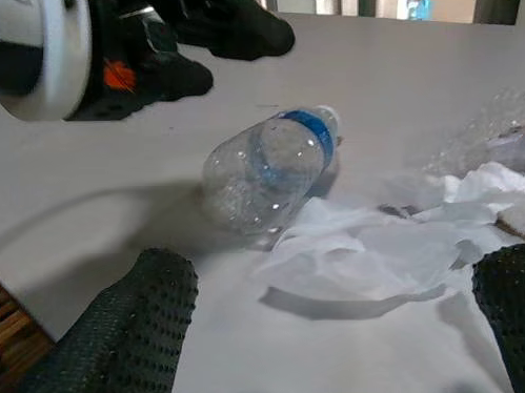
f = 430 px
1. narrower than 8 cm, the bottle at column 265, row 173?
yes
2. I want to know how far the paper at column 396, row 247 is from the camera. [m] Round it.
roughly 0.20 m
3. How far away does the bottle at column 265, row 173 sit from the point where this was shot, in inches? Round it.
roughly 9 in
